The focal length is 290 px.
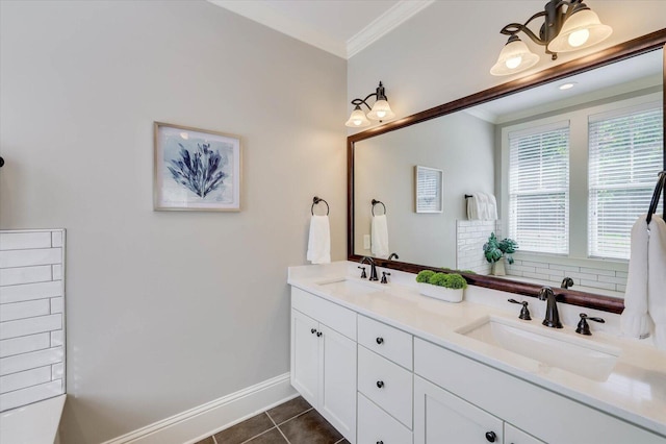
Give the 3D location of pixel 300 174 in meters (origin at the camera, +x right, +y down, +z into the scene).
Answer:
(-0.24, -0.35, 2.16)

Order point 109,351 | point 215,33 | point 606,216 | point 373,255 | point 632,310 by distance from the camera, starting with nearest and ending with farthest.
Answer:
point 632,310
point 606,216
point 109,351
point 215,33
point 373,255

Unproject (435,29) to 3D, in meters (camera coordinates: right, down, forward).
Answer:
(0.62, -1.16, 1.76)

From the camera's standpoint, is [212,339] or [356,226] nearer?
[212,339]

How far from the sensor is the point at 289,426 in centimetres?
185

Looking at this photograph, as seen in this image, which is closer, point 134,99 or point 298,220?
point 134,99

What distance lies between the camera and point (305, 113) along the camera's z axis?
86.0 inches

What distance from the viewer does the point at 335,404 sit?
1678mm

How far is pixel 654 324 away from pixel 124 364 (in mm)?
2219

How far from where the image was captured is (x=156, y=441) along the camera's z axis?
5.30ft

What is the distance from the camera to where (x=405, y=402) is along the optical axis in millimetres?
1263

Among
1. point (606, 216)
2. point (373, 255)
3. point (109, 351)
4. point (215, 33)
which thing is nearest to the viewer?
point (606, 216)

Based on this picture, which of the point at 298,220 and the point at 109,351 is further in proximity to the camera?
the point at 298,220

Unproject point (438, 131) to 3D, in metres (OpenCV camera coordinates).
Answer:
(0.65, -0.55, 1.79)

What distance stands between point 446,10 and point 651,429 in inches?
78.2

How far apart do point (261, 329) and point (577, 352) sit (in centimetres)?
170

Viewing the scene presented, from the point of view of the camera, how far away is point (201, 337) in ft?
5.79

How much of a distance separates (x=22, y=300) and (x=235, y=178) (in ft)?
3.74

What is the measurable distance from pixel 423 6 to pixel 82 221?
2.26 m

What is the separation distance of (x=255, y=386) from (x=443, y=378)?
138cm

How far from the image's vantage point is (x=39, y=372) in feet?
4.40

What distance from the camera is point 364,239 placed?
2295 mm

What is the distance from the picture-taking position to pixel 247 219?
1.93 m
